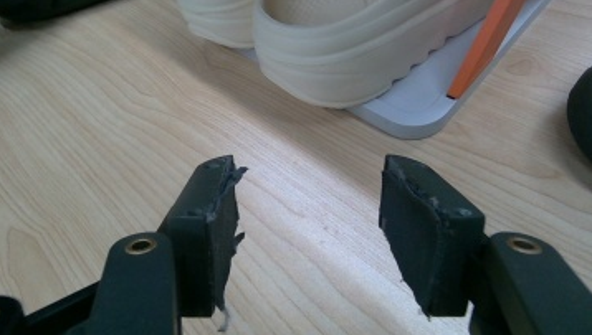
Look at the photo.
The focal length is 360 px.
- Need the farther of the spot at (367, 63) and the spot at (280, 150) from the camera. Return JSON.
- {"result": "spot at (280, 150)"}
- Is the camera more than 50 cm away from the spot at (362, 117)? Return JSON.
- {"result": false}
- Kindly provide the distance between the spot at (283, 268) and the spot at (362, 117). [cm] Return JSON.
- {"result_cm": 9.9}
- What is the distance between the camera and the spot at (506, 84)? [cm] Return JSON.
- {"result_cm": 21.5}
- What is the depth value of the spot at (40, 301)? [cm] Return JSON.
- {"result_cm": 19.7}
